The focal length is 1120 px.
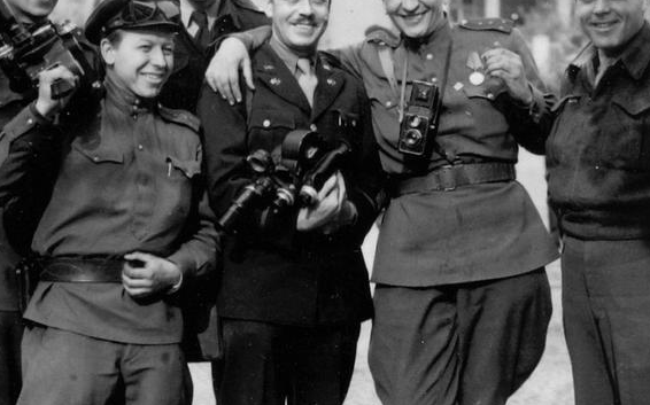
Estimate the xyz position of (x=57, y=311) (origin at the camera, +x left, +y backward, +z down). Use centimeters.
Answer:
(88, -367, 36)

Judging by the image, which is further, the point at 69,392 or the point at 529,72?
the point at 529,72

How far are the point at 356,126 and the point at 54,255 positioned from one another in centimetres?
118

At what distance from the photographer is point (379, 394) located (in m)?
4.27

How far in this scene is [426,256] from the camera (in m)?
4.14

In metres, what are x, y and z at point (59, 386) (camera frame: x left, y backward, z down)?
(0.85, -3.57, 0.59)

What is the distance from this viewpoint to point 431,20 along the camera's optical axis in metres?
4.29

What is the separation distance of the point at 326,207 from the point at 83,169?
82 centimetres

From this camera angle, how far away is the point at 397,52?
4371mm

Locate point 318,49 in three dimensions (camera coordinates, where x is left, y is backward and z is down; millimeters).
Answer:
(24, -4270, -580)

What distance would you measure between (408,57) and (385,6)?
22 centimetres

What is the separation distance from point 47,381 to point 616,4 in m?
2.32

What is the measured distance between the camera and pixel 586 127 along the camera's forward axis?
3.96 meters

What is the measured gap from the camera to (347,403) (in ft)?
22.5

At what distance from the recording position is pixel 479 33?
4.36 m

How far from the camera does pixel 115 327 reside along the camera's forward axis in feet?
12.0

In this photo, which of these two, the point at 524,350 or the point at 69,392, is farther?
the point at 524,350

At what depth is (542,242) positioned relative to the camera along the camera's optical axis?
13.8ft

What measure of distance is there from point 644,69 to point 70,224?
2.02 metres

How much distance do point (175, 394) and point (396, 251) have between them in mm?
1019
